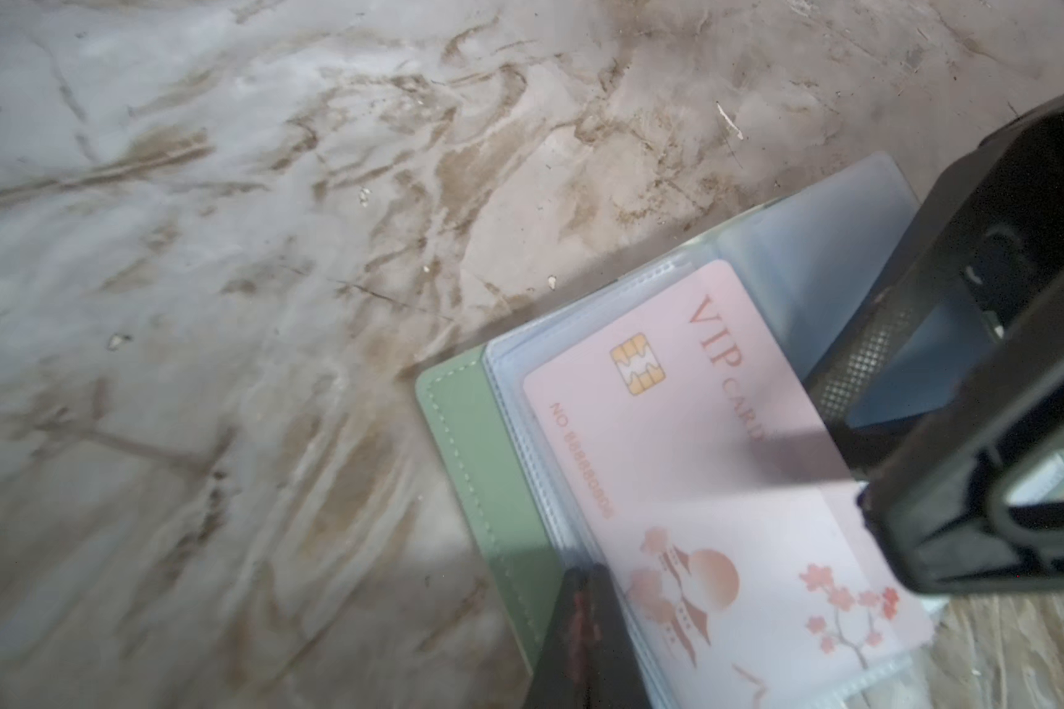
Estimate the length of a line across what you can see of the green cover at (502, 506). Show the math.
Actual size ≈ 1.7 cm
Endpoints: (465, 520), (533, 496)
Size in the image = √((533 - 465)² + (520 - 496)²) = 72 px
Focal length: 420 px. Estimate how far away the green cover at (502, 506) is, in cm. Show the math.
Distance from the camera = focal length × actual size / size in the image = 420 × 1.7 / 72 = 9.9 cm
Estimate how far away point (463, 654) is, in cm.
9.2
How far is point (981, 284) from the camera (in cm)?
9.7
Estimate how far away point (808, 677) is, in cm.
8.7
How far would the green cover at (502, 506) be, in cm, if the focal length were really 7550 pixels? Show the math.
Distance from the camera = focal length × actual size / size in the image = 7550 × 1.7 / 72 = 178.3 cm
